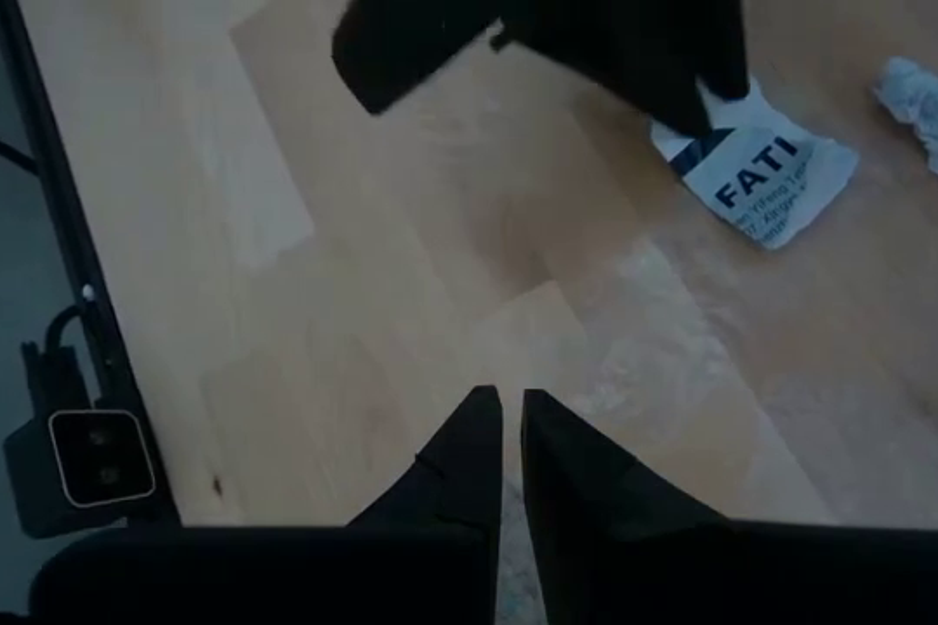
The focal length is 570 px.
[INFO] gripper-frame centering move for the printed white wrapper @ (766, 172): 11.1 cm right; 3.2 cm up
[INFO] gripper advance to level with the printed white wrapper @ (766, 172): 12.5 cm
